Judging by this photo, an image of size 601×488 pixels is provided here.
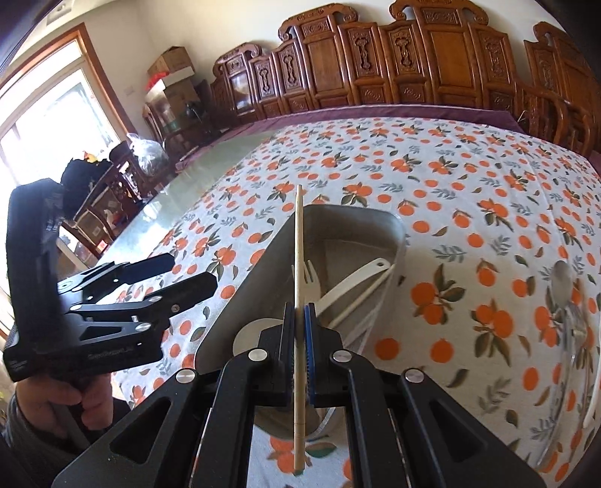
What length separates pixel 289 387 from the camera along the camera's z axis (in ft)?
0.22

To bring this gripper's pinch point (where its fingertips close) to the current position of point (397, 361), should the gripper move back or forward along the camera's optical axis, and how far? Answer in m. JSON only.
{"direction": "forward", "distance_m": 0.035}

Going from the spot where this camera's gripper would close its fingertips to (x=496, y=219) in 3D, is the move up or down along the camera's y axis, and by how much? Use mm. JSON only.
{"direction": "up", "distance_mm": 79}

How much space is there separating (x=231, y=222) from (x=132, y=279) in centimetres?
23.4

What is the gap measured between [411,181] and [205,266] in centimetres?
33.6

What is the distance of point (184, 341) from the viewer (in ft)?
0.81

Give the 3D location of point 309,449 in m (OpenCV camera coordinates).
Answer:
(0.008, 0.157, 0.135)

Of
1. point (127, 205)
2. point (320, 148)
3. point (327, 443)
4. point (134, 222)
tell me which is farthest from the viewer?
point (127, 205)

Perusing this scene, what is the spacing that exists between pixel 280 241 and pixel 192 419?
0.20 metres

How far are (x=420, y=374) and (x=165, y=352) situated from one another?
29.3 centimetres

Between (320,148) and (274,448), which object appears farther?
(320,148)

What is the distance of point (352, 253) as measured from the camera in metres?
0.25

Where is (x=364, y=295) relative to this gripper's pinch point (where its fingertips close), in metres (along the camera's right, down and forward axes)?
(0.061, 0.004, 0.082)

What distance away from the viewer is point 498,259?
18.1cm

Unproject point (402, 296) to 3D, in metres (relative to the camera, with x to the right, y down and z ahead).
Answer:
(0.098, 0.041, 0.202)

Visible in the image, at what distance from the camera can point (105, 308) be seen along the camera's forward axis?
0.307 ft

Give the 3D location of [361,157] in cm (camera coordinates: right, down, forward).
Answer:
(11.8, -18.1, 39.8)

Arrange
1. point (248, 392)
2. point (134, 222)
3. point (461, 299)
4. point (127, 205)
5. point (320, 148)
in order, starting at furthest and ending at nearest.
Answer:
1. point (127, 205)
2. point (134, 222)
3. point (320, 148)
4. point (461, 299)
5. point (248, 392)

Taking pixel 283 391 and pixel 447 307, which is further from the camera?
pixel 447 307

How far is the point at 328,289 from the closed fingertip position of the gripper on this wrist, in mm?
109

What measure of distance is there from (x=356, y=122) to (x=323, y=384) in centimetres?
63.1

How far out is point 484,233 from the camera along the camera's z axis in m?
0.21

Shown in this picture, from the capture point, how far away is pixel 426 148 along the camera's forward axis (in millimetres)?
357

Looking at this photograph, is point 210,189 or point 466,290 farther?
point 210,189

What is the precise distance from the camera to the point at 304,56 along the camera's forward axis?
3.295 ft

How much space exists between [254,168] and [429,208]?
40.3 centimetres

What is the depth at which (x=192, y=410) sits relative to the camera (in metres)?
0.05
